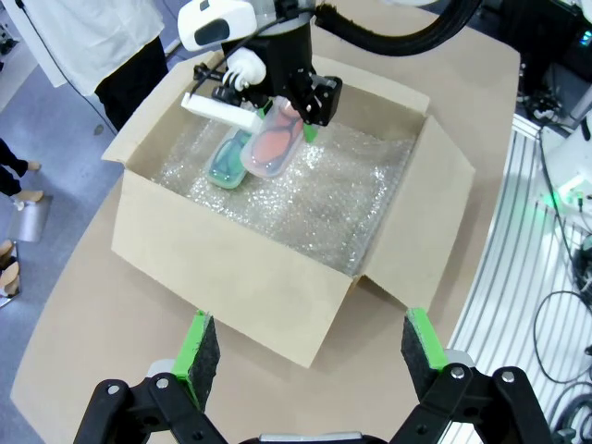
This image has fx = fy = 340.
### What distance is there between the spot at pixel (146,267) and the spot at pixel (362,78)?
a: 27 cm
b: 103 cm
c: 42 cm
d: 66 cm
c: 42 cm

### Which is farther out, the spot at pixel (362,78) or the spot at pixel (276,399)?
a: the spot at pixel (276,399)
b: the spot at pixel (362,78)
b: the spot at pixel (362,78)

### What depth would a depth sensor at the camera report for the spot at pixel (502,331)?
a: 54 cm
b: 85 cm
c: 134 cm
a: 54 cm

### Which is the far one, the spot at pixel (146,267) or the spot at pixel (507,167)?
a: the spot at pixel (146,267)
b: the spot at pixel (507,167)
b: the spot at pixel (507,167)

